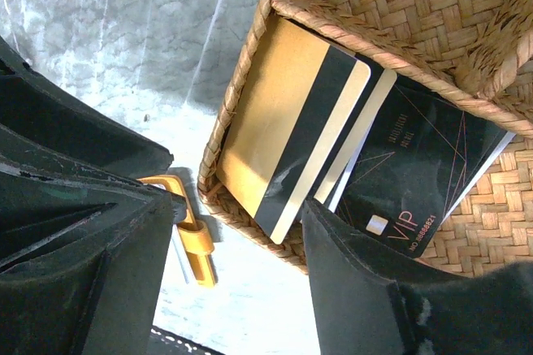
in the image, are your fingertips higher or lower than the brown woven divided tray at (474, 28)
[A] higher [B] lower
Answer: [B]
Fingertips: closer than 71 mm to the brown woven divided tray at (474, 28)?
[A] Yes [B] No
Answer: [B]
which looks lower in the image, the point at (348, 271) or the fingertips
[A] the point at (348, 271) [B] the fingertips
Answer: [A]
